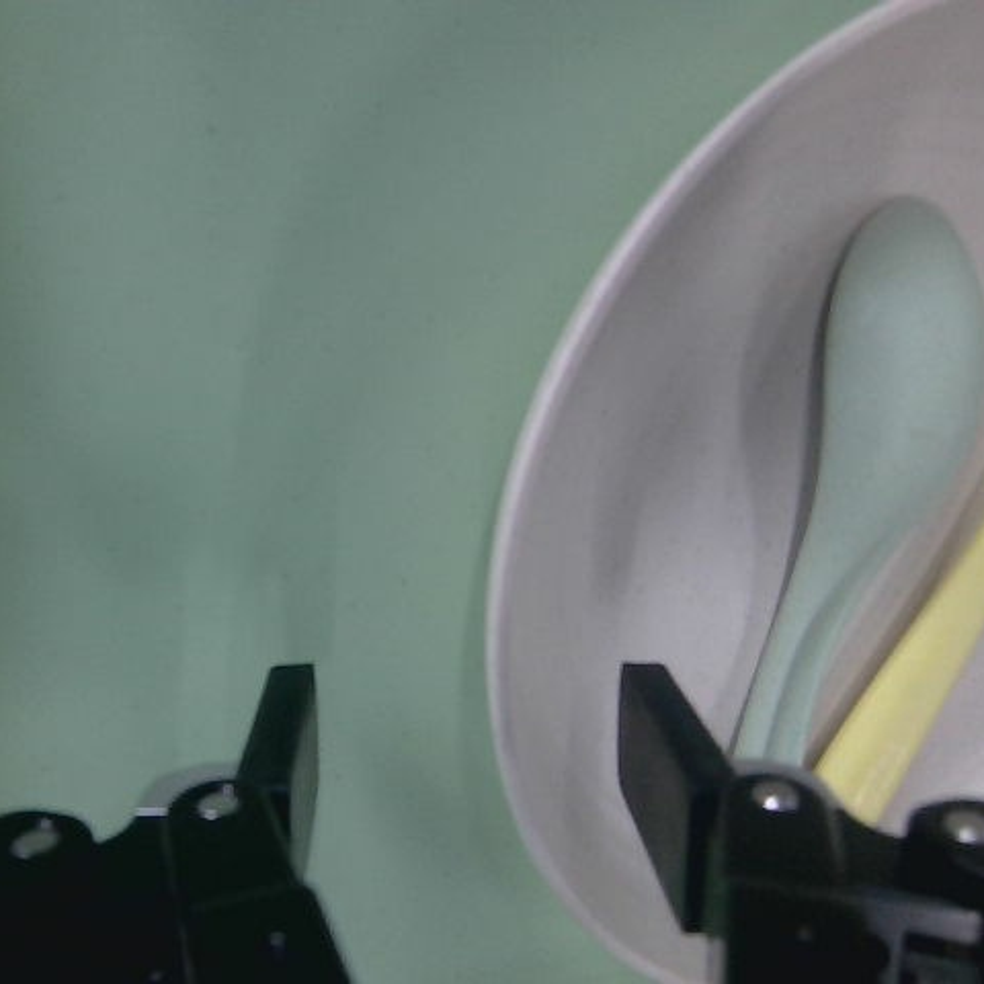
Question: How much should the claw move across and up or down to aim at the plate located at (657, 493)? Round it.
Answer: right 0.04 meters, then up 0.03 meters

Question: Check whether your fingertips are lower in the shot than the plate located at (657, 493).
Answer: yes

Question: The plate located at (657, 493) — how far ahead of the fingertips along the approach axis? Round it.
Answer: 0.03 meters

